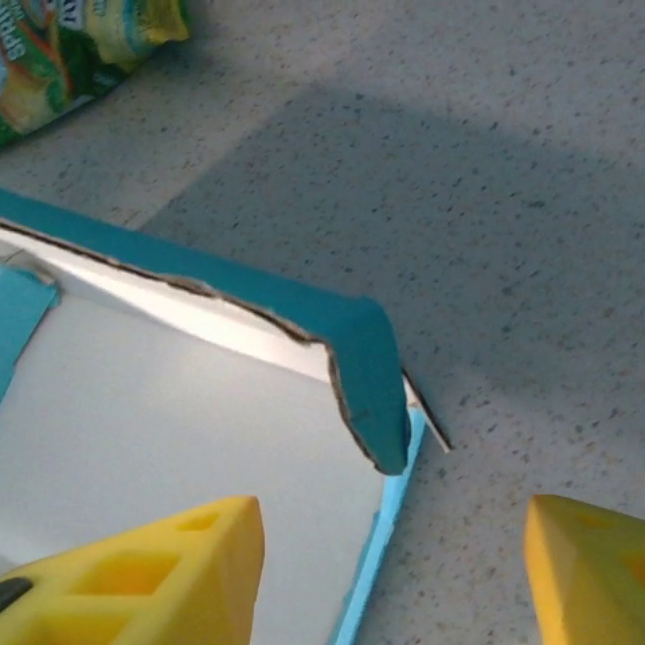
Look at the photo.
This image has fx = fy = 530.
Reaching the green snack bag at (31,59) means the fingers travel 19.3 centimetres left, 7.8 centimetres up and 24.6 centimetres forward.
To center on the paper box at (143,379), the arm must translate left.
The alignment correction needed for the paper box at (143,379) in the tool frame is 11.8 centimetres left and 6.1 centimetres down.
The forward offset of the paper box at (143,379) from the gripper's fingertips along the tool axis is 14.6 centimetres.
